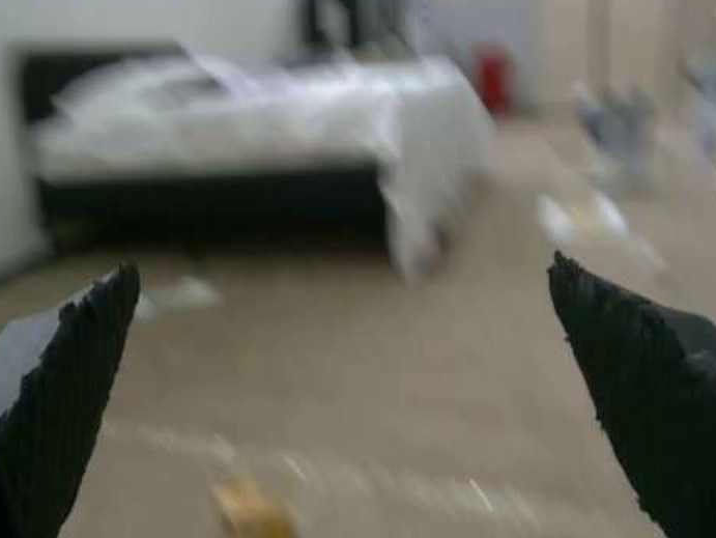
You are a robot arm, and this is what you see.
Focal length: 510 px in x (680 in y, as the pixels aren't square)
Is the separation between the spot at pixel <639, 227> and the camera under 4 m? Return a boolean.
true
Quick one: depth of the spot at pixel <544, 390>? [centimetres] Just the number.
121.3
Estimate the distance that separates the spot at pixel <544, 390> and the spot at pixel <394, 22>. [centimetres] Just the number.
518.8
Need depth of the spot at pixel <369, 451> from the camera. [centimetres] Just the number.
106.4
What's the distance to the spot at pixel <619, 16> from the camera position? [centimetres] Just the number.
529.6
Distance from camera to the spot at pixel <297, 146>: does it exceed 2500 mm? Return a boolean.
false
